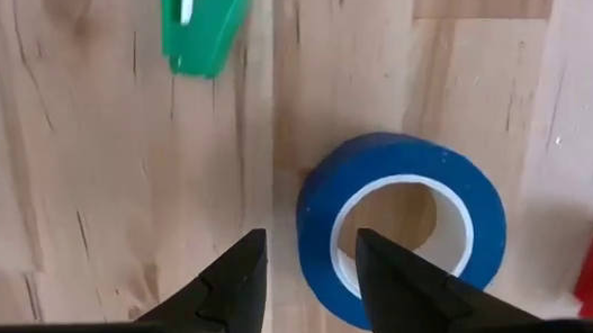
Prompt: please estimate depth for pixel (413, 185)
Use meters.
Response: Around 0.133m

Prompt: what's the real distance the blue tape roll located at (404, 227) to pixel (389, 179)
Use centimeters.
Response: Around 3.8cm

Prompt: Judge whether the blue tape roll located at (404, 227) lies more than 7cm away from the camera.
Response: Yep

